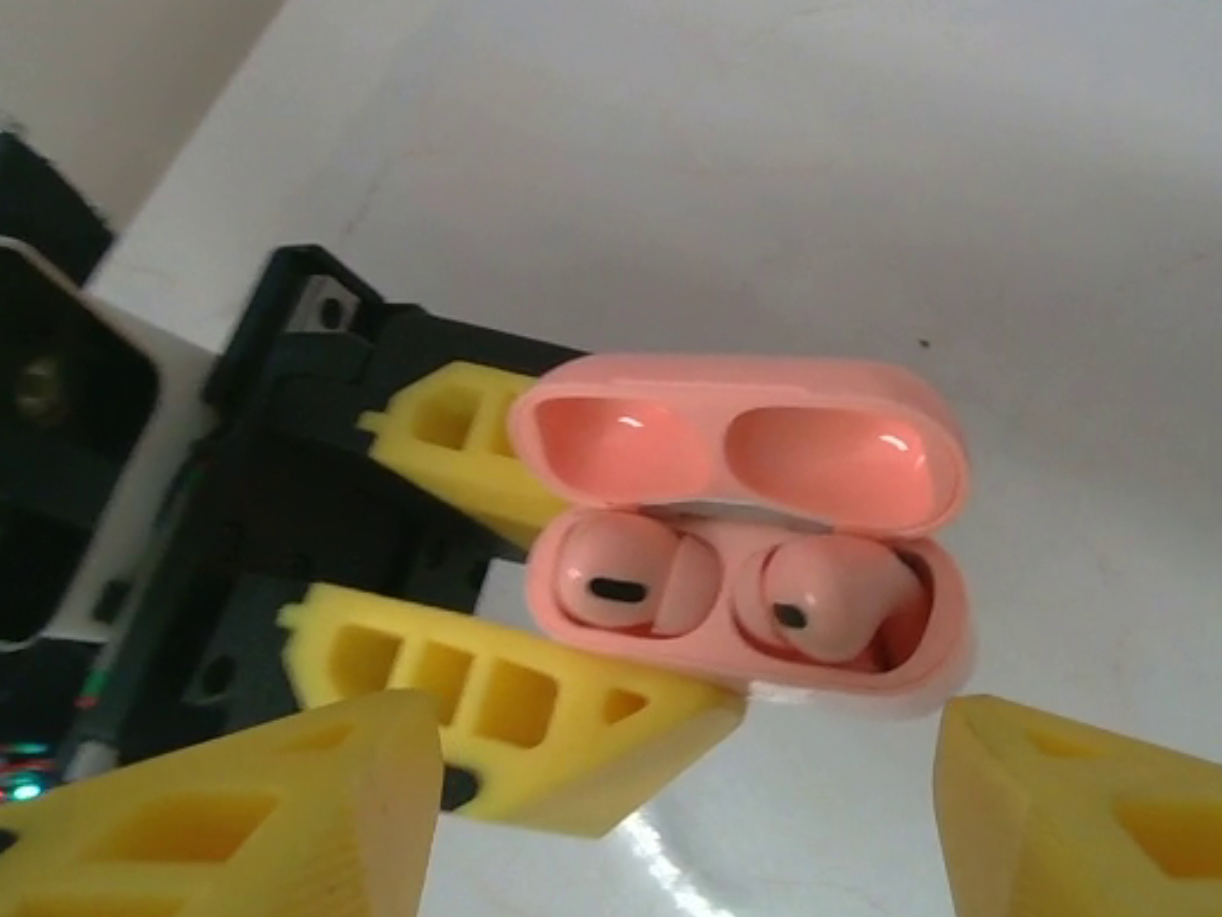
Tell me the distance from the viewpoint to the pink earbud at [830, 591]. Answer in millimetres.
Around 105 millimetres
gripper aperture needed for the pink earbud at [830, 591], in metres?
Around 0.017 metres
